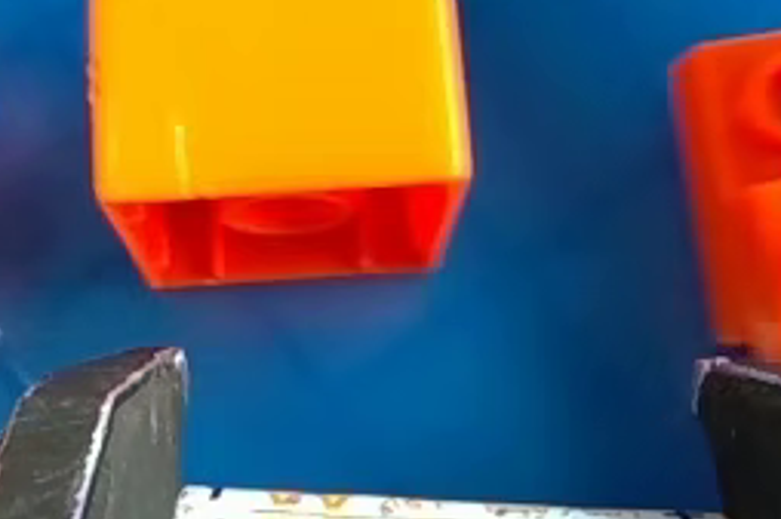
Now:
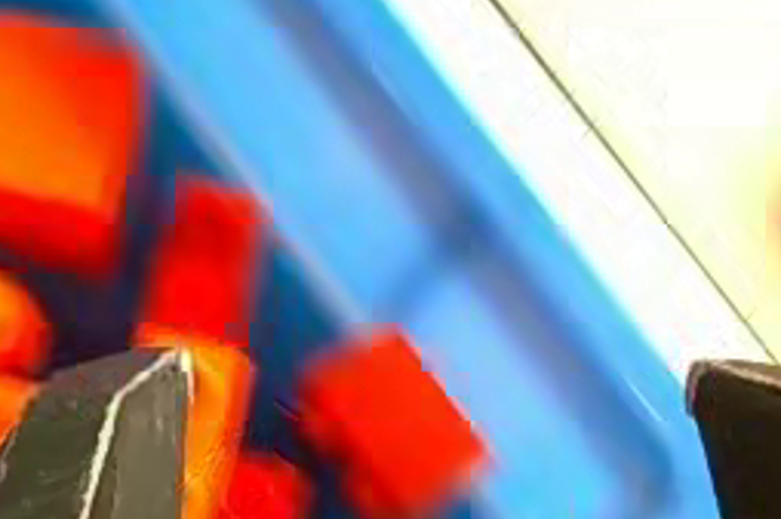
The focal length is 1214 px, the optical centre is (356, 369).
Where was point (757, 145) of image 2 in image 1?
out of view
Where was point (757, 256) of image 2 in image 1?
out of view
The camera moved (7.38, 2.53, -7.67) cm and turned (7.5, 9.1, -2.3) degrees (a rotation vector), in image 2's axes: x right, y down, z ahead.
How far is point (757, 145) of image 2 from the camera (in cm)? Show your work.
Same point in image 1: out of view, so can't triangulate
Depth ~ 25.1 cm
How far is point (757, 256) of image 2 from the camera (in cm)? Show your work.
Same point in image 1: out of view, so can't triangulate
Depth ~ 24.4 cm
